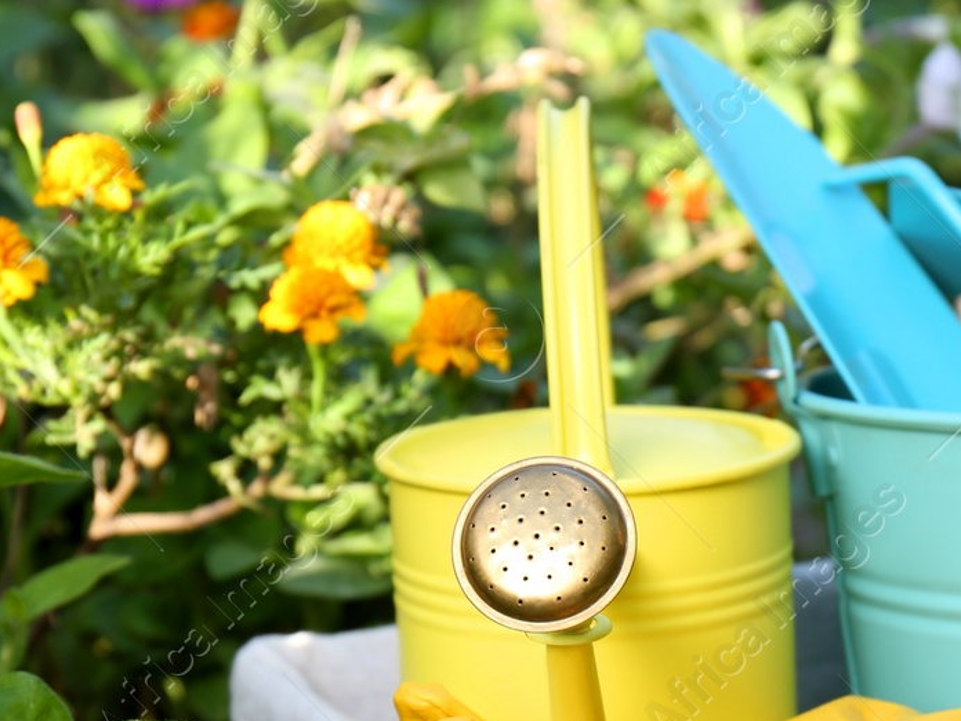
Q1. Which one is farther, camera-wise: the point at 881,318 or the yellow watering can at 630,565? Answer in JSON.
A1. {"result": "point at 881,318"}

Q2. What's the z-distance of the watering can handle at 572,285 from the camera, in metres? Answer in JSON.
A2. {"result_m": 0.920}

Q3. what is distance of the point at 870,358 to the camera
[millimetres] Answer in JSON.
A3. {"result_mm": 1043}

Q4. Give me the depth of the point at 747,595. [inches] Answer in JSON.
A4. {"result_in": 37.7}

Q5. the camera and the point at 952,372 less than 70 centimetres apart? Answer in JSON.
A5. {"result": false}

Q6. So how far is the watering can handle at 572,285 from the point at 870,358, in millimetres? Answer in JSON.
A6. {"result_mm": 159}

